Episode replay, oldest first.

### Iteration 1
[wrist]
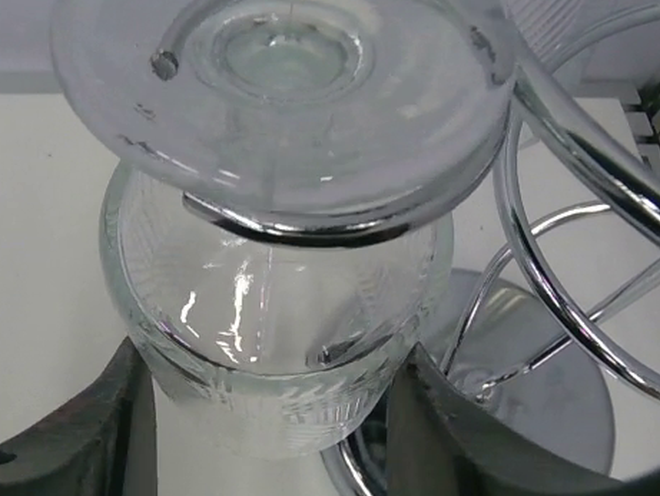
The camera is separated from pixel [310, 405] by 12.3 cm.
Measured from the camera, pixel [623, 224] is 35.0 cm away.

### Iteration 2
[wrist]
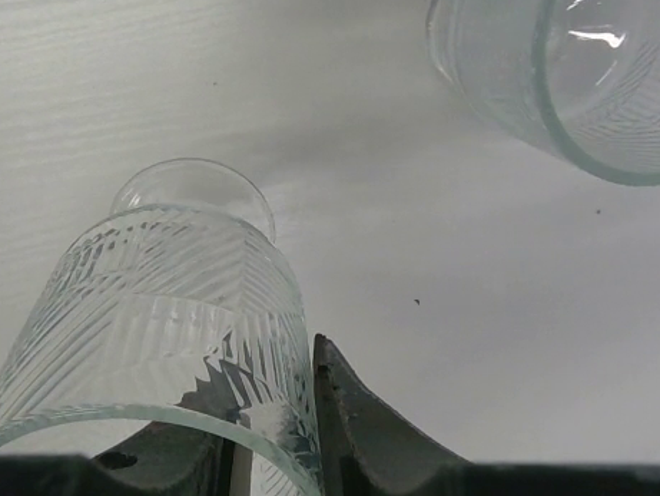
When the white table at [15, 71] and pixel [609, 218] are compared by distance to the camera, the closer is the white table at [15, 71].
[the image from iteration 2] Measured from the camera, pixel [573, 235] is 27.1 cm away.
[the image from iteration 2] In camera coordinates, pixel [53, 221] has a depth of 24.0 cm.
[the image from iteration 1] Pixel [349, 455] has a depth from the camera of 26.5 cm.
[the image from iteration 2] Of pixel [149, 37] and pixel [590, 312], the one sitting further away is pixel [590, 312].
